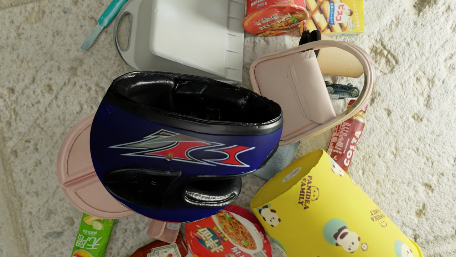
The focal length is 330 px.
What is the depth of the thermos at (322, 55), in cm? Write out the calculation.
Edge pixels: (301, 33), (358, 77)
Physical size across the view: about 15.6 cm
Size in the image = sqrt((358 - 301)^2 + (77 - 33)^2) = 72 px
Distance = focal length * physical size / size in the image = 330 * 15.6 / 72 = 71.5 cm
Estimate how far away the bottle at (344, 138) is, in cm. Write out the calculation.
Edge pixels: (367, 104), (342, 169)
Physical size across the view: about 15.3 cm
Size in the image = sqrt((367 - 342)^2 + (169 - 104)^2) = 70 px
Distance = focal length * physical size / size in the image = 330 * 15.3 / 70 = 72.1 cm
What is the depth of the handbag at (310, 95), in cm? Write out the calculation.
Edge pixels: (253, 90), (366, 53)
Physical size across the view: about 23.6 cm
Size in the image = sqrt((366 - 253)^2 + (90 - 53)^2) = 119 px
Distance = focal length * physical size / size in the image = 330 * 23.6 / 119 = 65.4 cm
